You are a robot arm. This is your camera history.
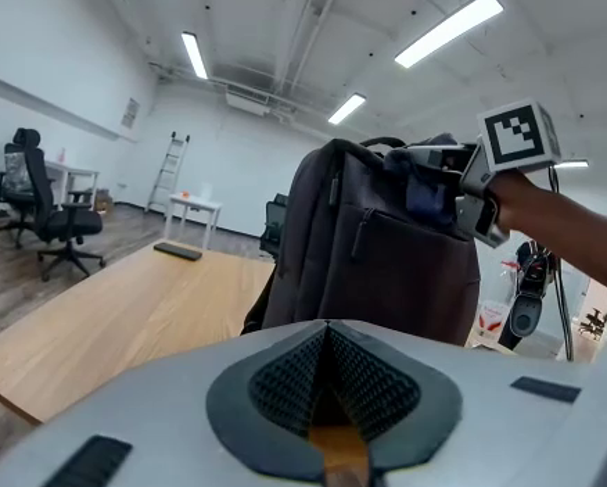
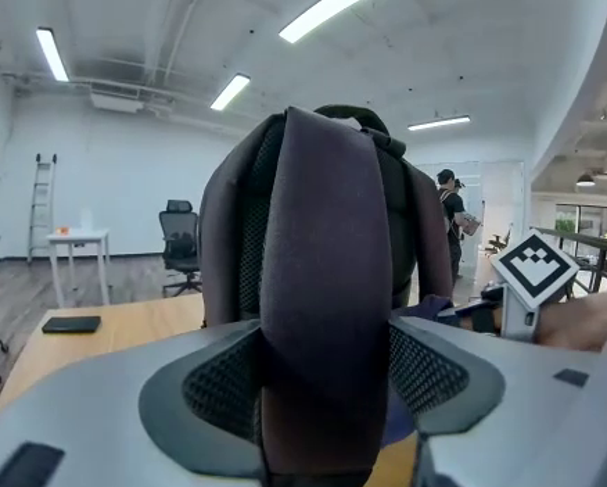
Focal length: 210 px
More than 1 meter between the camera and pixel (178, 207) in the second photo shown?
Yes.
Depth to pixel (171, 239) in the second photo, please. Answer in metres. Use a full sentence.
The camera sees pixel (171, 239) in the second photo at a depth of 2.35 meters.
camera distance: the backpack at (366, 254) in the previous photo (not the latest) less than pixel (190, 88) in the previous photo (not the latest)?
Yes.
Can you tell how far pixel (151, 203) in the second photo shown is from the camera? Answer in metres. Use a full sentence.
Along the camera's viewing axis, pixel (151, 203) in the second photo shown is 3.73 meters out.
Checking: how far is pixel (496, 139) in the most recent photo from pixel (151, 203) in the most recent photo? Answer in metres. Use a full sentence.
The vector from pixel (496, 139) in the most recent photo to pixel (151, 203) in the most recent photo has a length of 7.53 meters.
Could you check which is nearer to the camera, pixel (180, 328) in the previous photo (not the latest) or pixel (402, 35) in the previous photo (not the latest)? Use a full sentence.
Depth-wise, of pixel (180, 328) in the previous photo (not the latest) and pixel (402, 35) in the previous photo (not the latest), the nearer is pixel (180, 328) in the previous photo (not the latest).
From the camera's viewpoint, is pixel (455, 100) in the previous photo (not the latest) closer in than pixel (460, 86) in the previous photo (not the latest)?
No.
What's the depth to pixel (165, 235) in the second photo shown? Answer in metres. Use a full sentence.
The camera sees pixel (165, 235) in the second photo shown at a depth of 2.33 meters.
